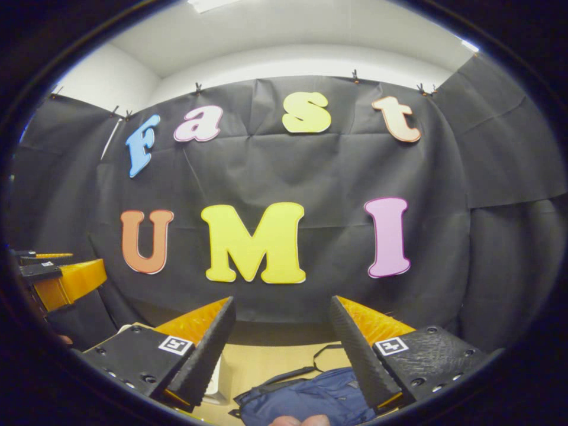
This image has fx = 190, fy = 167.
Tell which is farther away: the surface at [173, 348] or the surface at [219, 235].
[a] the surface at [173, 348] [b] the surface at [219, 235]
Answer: b
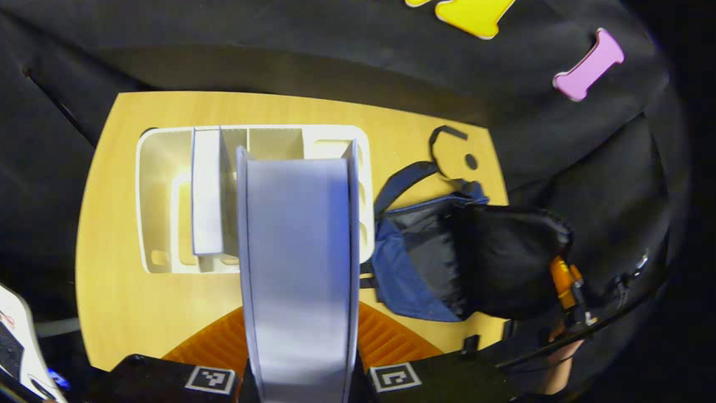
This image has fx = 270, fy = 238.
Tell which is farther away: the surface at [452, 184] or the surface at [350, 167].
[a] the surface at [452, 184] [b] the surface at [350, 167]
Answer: a
